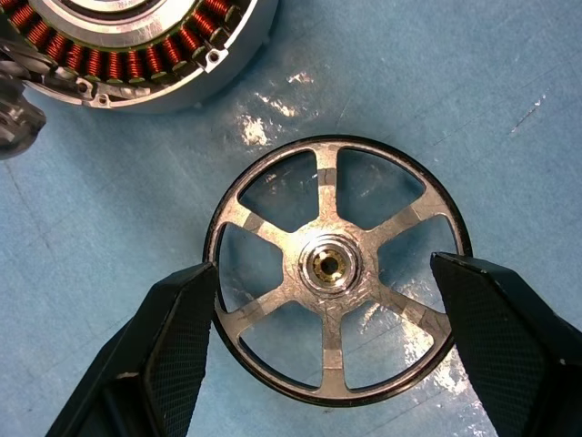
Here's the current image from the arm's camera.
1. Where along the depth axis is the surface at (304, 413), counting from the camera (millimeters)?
About 141mm from the camera.
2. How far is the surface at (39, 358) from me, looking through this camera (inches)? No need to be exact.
I'd say 6in.
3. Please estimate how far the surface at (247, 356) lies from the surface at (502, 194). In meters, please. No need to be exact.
~0.10m
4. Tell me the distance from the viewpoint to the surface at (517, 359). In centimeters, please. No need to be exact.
That's 7cm.
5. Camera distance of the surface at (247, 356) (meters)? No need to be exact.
It's roughly 0.12m from the lens.
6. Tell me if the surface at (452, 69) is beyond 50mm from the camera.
yes
